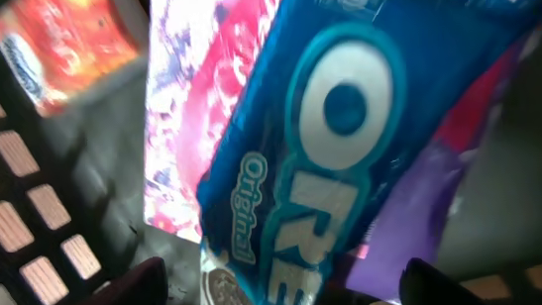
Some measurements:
Prompt: From the camera, how far is the orange-red packet? (Unit: m) Format: JSON
Response: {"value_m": 0.15}

Prompt: Depth reading at pixel (196,114)? (Unit: m) Format: JSON
Response: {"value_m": 0.12}

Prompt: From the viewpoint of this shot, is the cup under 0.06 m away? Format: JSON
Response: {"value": null}

Prompt: How much is the distance from pixel (28,59) to pixel (224,81)? (Unit: m) Format: JSON
Response: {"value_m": 0.12}

